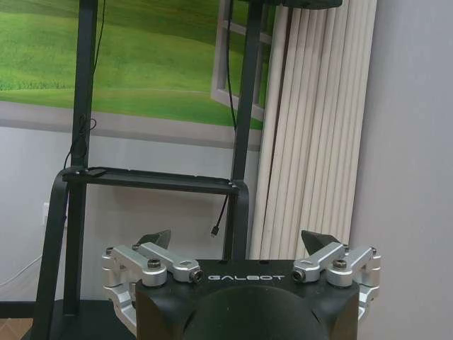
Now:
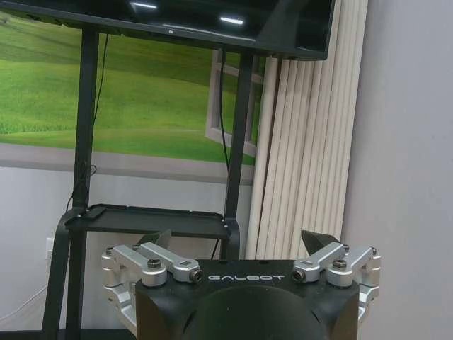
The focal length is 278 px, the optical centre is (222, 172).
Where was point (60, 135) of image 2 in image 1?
[58, 93]
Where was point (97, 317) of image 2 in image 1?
[96, 288]
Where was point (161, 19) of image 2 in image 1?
out of view
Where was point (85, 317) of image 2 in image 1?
[84, 288]
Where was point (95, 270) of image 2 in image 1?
[95, 236]
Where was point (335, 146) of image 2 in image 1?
[348, 106]
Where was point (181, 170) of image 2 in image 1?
[185, 133]
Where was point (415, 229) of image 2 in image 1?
[439, 182]
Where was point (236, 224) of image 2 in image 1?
[244, 185]
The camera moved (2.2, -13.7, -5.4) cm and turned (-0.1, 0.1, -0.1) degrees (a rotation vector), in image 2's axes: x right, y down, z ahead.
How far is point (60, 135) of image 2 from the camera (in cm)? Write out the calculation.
Same point in image 1: (58, 93)
Lens distortion: small
Corrected for the turn = (58, 93) rotated by (0.1, -0.1, 0.1) degrees = (57, 92)
Parallax in y = 92 − 135 = -43 px
Pixels from centre = 92 − 172 = -80 px
Depth = (focal length × move down − pixels from centre × move ahead) / parallax = (278 × (-13.7) − (-80) × (-5.4)) / (-43) = (-3808.6 − 432) / (-43) = -4240.6 / (-43) = 98.6 cm
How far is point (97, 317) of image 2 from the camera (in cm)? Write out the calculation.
Same point in image 1: (96, 288)
Lens distortion: small
Corrected for the turn = (96, 288) rotated by (0.1, -0.1, 0.1) degrees = (95, 287)
Parallax in y = 287 − 317 = -30 px
Pixels from centre = 287 − 172 = 115 px
Depth = (focal length × move down − pixels from centre × move ahead) / parallax = (278 × (-13.7) − 115 × (-5.4)) / (-30) = (-3808.6 − (-621)) / (-30) = -3187.6 / (-30) = 106.3 cm
